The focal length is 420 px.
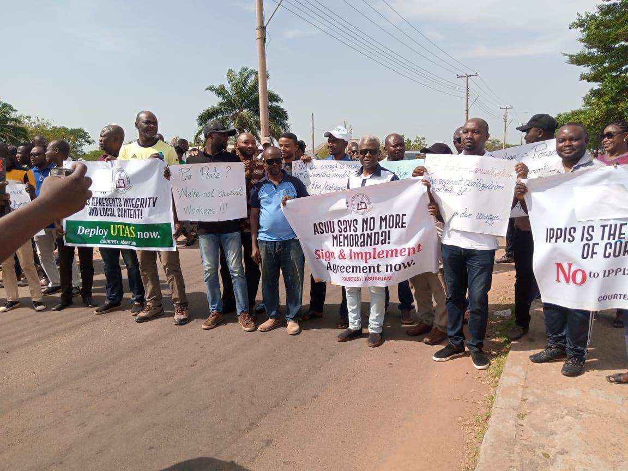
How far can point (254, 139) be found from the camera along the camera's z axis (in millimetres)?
5195

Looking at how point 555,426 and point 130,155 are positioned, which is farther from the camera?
point 130,155

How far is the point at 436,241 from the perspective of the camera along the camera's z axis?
4309 mm

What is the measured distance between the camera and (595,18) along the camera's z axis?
2778 centimetres

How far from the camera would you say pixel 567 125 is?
3832 millimetres

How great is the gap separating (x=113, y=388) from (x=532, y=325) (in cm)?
420

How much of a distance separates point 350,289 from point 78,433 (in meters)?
2.75

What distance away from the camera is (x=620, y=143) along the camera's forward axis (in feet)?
14.9

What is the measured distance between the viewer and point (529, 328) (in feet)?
14.6

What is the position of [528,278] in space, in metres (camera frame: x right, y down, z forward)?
(2.17, 0.43, 4.29)

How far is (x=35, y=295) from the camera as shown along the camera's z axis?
6070 millimetres

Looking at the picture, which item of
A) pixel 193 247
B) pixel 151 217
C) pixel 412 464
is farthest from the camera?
pixel 193 247

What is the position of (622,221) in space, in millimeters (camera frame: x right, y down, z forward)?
(2451, -115, 3371)

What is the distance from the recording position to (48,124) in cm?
4709

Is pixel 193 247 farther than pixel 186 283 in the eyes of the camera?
Yes

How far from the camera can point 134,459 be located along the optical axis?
2.83 metres

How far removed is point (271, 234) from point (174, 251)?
1.37 meters

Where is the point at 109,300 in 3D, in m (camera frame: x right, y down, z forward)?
(-2.84, 0.90, 5.88)

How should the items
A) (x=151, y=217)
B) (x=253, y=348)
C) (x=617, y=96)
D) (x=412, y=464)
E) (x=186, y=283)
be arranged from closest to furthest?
1. (x=412, y=464)
2. (x=253, y=348)
3. (x=151, y=217)
4. (x=186, y=283)
5. (x=617, y=96)

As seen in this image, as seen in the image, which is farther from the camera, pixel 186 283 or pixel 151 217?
pixel 186 283

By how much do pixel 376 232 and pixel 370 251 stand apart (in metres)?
0.21

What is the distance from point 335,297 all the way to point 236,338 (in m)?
1.92

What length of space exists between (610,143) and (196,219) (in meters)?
4.69
